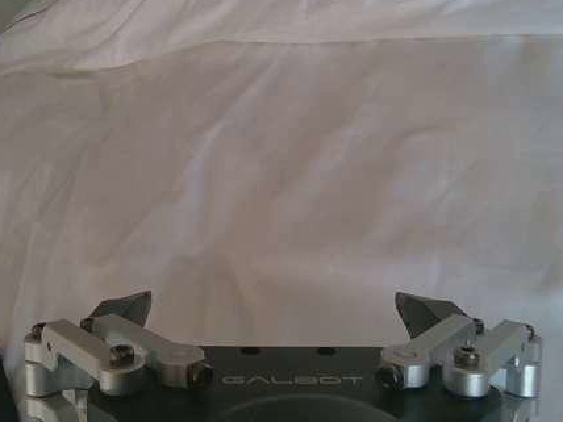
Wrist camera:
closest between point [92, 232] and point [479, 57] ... point [479, 57]
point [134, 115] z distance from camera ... 0.53 metres
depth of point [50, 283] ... 0.42 metres
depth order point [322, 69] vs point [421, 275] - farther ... point [322, 69]
